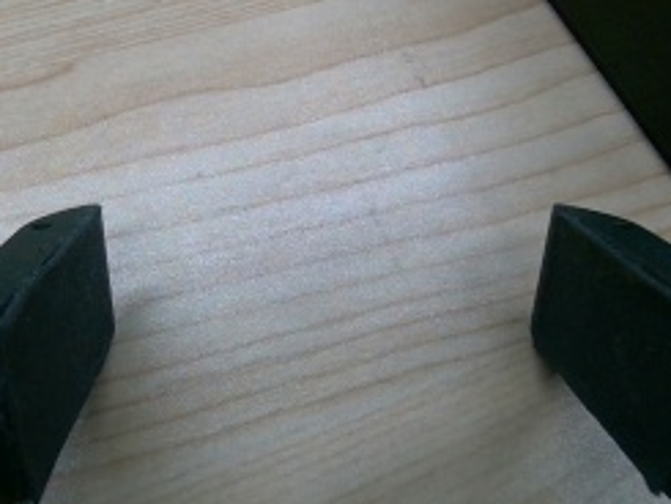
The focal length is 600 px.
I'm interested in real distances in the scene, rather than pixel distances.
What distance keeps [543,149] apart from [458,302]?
1.54 inches

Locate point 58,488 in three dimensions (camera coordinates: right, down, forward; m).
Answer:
(-0.043, 0.036, 0.087)

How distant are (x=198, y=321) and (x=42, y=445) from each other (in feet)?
0.123

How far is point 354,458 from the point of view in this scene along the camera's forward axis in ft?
0.306

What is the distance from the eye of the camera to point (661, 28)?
0.376 feet

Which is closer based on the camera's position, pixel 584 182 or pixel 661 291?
pixel 661 291

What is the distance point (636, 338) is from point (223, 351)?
6.1cm

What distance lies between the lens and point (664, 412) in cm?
6.9

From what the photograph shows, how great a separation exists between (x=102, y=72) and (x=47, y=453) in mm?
85

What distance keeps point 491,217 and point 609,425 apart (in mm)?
46

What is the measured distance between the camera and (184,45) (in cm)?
12.8

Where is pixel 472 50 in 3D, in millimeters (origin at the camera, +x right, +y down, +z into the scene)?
(30, -44, 133)

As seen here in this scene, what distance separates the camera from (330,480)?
92mm

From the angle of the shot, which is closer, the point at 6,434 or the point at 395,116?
the point at 6,434

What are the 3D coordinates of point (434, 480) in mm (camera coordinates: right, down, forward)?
(15, 36, 93)

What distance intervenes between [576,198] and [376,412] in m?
0.058

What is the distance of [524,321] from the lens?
0.348 ft

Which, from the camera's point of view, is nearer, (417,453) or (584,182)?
(417,453)

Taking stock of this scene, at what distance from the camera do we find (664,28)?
114 millimetres

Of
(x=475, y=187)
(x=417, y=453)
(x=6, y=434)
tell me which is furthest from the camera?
(x=475, y=187)

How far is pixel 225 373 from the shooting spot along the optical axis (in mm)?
97

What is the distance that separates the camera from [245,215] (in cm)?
11.1

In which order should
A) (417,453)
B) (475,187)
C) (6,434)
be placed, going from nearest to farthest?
(6,434) < (417,453) < (475,187)
